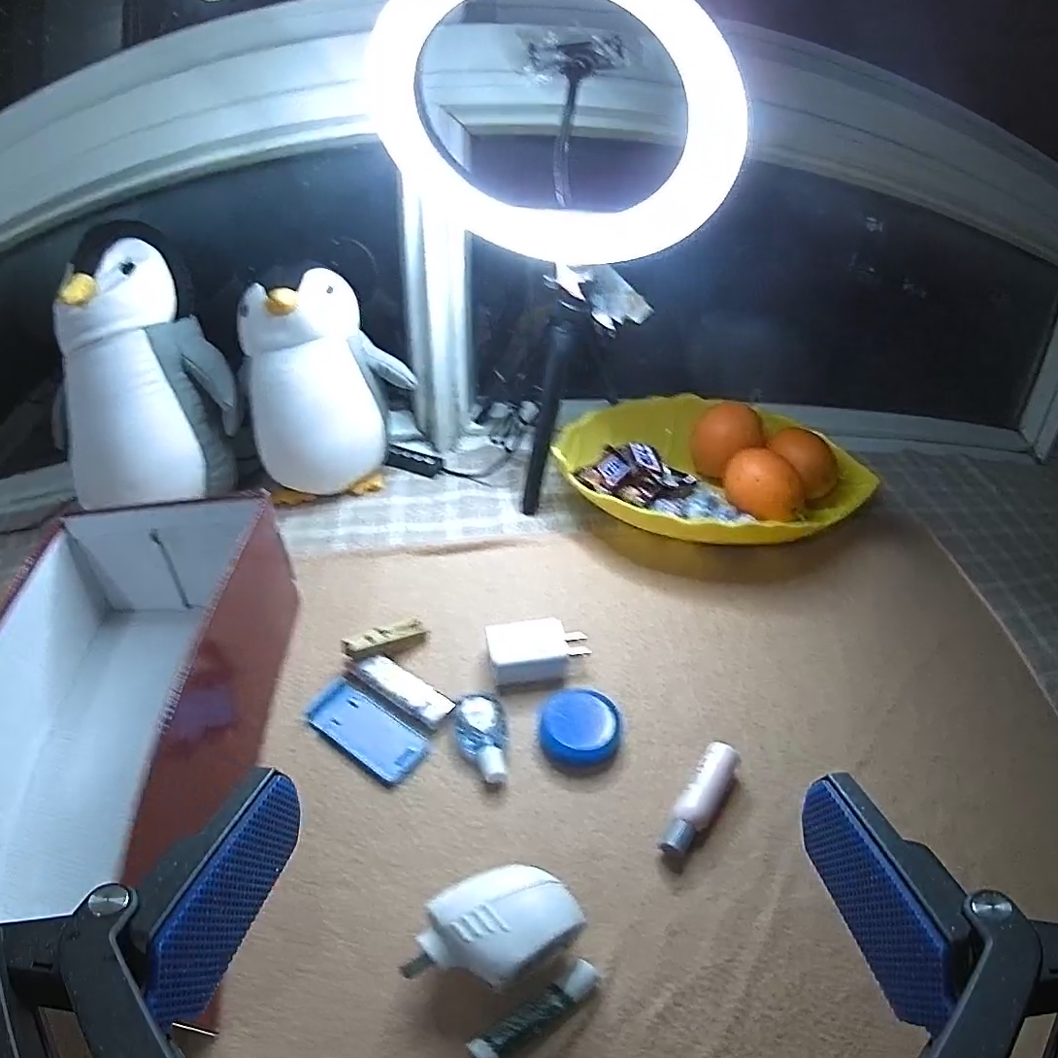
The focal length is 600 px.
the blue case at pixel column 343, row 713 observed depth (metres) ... 0.355
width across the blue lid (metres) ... 0.048
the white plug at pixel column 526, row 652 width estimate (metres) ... 0.040
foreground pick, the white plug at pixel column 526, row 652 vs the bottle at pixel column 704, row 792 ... bottle
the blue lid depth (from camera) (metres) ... 0.349
